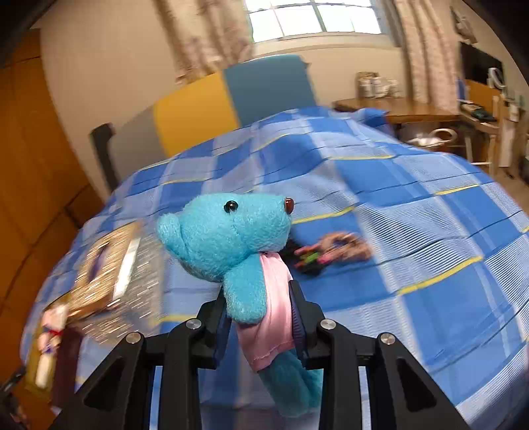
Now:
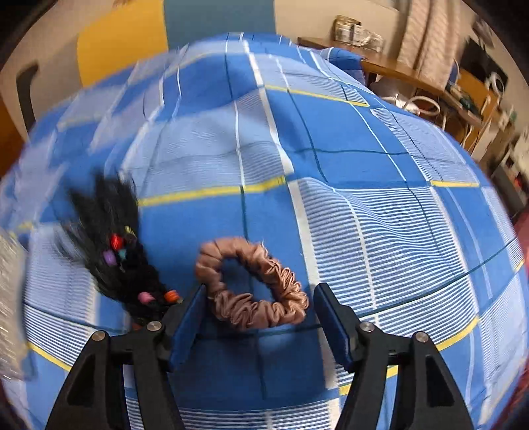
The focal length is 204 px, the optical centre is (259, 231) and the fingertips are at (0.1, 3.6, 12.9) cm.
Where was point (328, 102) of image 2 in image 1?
[366, 161]
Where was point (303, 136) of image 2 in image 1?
[357, 185]
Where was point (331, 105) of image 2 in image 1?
[368, 162]
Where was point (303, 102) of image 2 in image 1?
[352, 165]
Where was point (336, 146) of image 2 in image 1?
[375, 187]
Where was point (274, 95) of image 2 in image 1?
[335, 162]
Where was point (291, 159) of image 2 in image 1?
[354, 198]
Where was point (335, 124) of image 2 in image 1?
[373, 175]
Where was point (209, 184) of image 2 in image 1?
[313, 214]
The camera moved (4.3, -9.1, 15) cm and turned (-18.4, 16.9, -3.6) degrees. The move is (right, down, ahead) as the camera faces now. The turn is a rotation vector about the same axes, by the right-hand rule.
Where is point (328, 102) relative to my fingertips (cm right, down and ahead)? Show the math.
Match in image 1: (366, 161)
Lens distortion: too large to triangulate
Estimated depth ≈ 22.5 cm
Right of the camera ≈ 9.4 cm
Down from the camera ≈ -17.6 cm
Offset = (right, down, depth) − fingertips = (9.4, -17.6, 22.5) − (0.1, 3.6, 12.9) = (9.3, -21.2, 9.6) cm
Between the fingers? no
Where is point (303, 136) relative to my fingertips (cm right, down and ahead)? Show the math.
Match in image 1: (357, 185)
Lens distortion: too large to triangulate
Estimated depth ≈ 19.1 cm
Right of the camera ≈ 4.5 cm
Down from the camera ≈ -9.8 cm
Offset = (right, down, depth) − fingertips = (4.5, -9.8, 19.1) − (0.1, 3.6, 12.9) = (4.4, -13.4, 6.2) cm
Between the fingers? no
